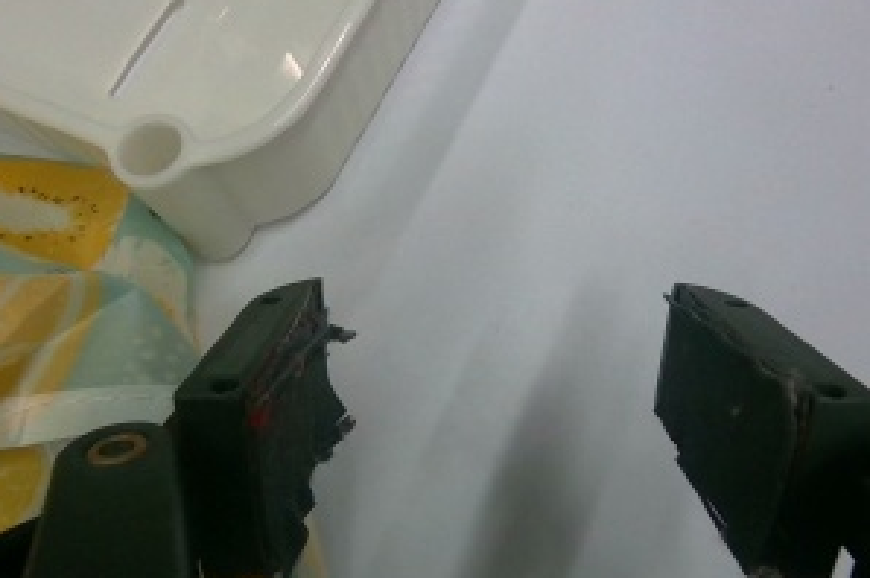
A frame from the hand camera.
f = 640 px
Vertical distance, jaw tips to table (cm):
2.9
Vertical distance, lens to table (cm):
14.0
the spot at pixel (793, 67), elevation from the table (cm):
0.0
